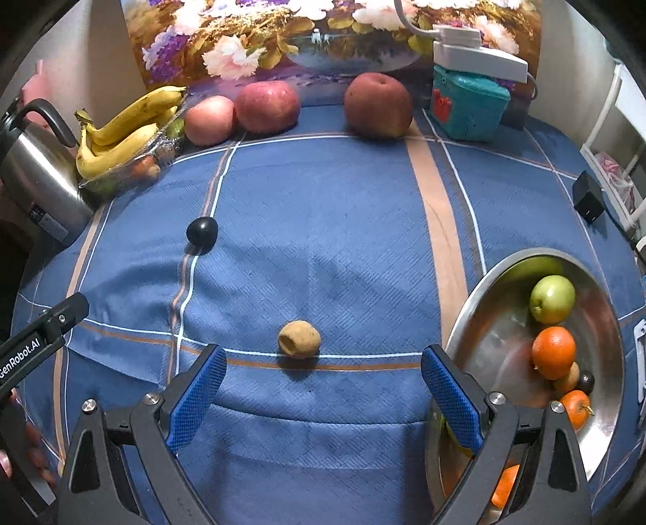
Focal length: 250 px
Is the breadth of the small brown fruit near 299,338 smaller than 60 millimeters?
yes
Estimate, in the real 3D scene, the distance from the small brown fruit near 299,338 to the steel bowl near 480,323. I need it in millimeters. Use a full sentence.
The distance from the small brown fruit near 299,338 to the steel bowl is 121 millimeters.
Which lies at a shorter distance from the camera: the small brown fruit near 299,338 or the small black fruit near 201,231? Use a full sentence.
For the small brown fruit near 299,338 versus the small black fruit near 201,231, closer to the camera is the small brown fruit.
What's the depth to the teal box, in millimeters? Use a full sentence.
By my estimate, the teal box is 184 millimeters from the camera.
